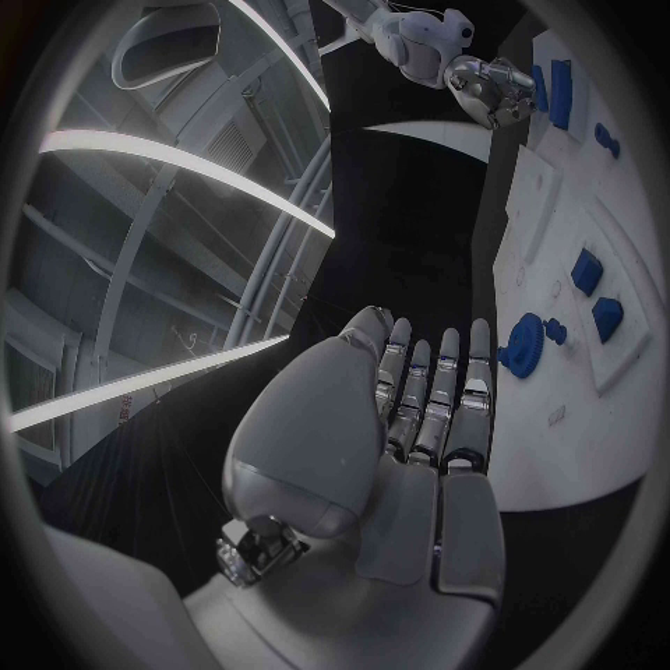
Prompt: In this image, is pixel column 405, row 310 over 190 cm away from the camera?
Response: No.

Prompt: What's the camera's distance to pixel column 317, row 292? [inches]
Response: Approximately 65.4 in.

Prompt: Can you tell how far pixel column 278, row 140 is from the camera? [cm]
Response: Approximately 216.9 cm.

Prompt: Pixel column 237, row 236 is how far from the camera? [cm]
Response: Approximately 217.3 cm.

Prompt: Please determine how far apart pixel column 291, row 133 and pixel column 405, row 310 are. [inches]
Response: Approximately 110.6 in.

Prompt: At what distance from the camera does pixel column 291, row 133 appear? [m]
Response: Approximately 2.229 m.

